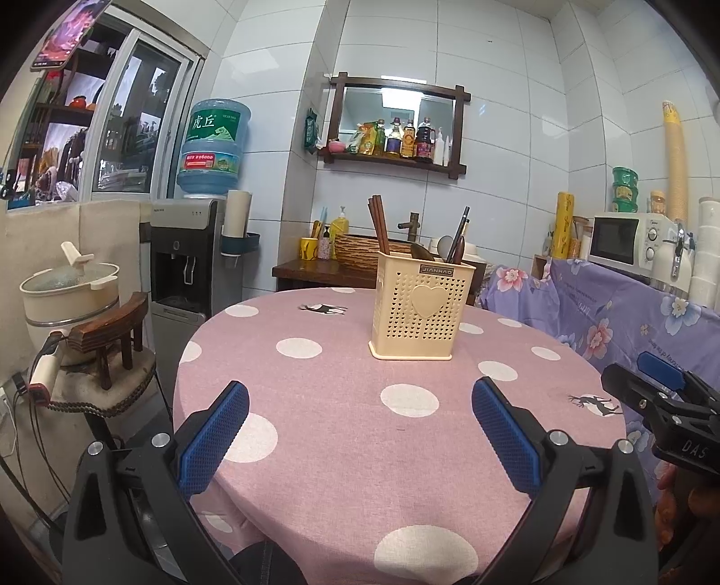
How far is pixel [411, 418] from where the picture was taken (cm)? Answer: 28.0 cm
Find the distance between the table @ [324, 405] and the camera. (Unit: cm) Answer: 28.8 cm
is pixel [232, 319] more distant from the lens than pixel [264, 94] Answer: No
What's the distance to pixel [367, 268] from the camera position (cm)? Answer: 107.2 cm
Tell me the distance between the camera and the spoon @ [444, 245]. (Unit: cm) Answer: 43.7 cm
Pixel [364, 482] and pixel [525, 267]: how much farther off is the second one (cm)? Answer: 119.7 cm
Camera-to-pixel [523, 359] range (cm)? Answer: 45.4 cm
